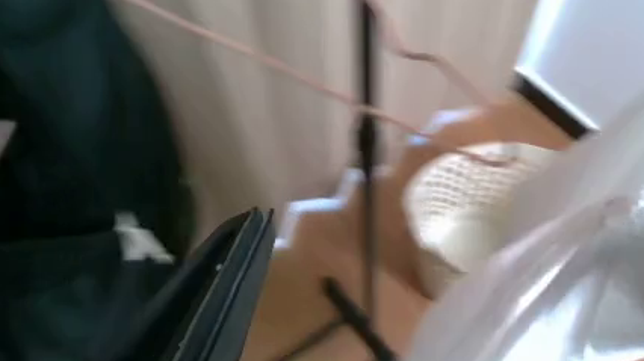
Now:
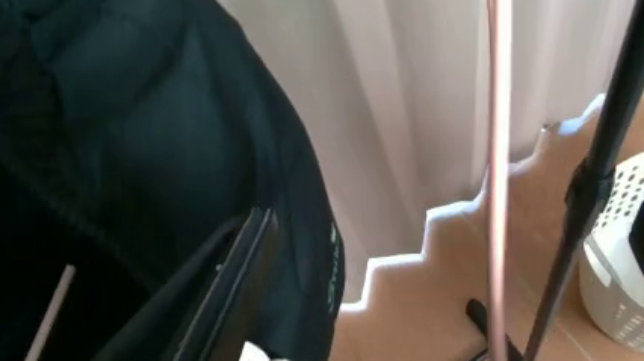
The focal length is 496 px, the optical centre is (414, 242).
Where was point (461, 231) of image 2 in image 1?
[326, 224]
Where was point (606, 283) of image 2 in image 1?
[432, 251]
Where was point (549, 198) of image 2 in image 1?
[398, 195]
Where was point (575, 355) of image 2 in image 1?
[417, 322]
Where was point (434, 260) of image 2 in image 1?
[298, 245]
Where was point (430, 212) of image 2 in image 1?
[292, 204]
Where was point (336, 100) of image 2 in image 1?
[198, 91]
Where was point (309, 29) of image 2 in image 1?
[172, 29]
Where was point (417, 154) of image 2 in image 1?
[277, 149]
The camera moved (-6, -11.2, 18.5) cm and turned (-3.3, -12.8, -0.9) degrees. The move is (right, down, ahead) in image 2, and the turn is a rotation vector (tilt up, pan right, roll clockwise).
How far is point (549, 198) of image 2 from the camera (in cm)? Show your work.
Match in image 1: (398, 195)
Lens distortion: small
With the camera's turn undone = (398, 195) rotated by (3.3, 12.8, 0.9) degrees = (511, 165)
Shift in x = 511 − 549 = -38 px
Pixels from centre = 511 − 414 = 97 px
Depth = (focal length × move right − pixels from centre × move ahead) / shift = (496 × (-6) − 97 × 18.5) / (-38) = (-2976 − 1794.5) / (-38) = -4770.5 / (-38) = 125.5 cm
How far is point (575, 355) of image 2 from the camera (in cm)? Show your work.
Match in image 1: (417, 322)
Lens distortion: small
With the camera's turn undone = (417, 322) rotated by (3.3, 12.8, 0.9) degrees = (528, 295)
Shift in y = 295 − 355 = -60 px
Pixels from centre = 295 − 242 = 53 px
Depth = (focal length × move down − pixels from centre × move ahead) / shift = (496 × (-11.2) − 53 × 18.5) / (-60) = (-5555.2 − 980.5) / (-60) = -6535.7 / (-60) = 108.9 cm
